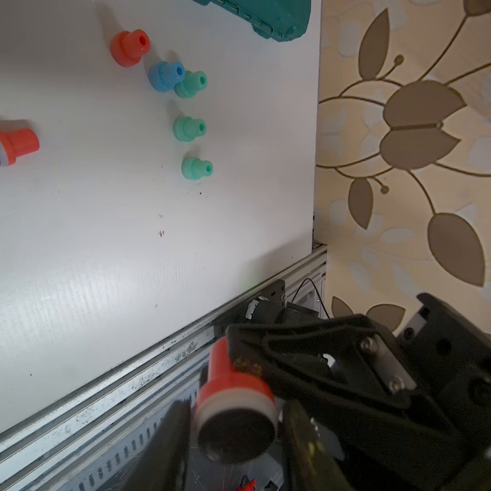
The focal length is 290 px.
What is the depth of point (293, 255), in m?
0.618
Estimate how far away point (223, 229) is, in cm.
44.1
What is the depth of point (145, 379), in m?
0.372
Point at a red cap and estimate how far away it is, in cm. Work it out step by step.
Position in the image: (131, 43)
Opposite edges: (115, 60), (144, 31)
Size in pixels = √((144 − 115)² + (60 − 31)²) = 41 px
Actual size ≈ 4.0 cm
Depth = focal length × actual size ÷ size in pixels = 290 × 4.0 ÷ 41 = 28.3 cm
